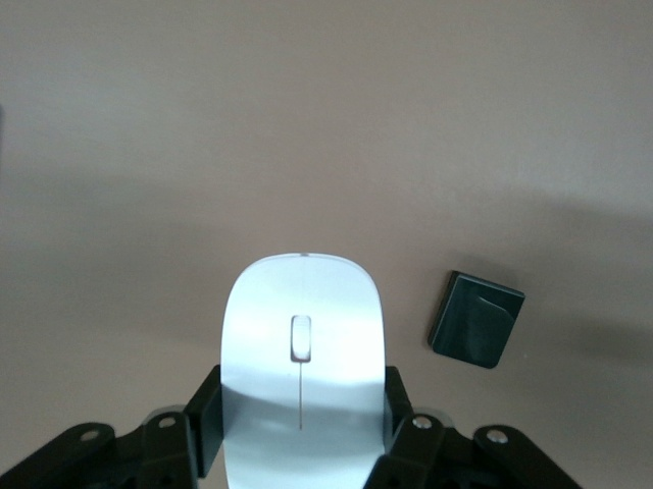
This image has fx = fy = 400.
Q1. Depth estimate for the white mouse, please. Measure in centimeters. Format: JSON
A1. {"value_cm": 13.7}

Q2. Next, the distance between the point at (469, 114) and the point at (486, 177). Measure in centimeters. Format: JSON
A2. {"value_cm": 6.2}

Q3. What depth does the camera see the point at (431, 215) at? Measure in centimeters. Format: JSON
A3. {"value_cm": 38.4}

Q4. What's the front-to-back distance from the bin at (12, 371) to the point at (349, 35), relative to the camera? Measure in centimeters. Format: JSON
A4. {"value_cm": null}

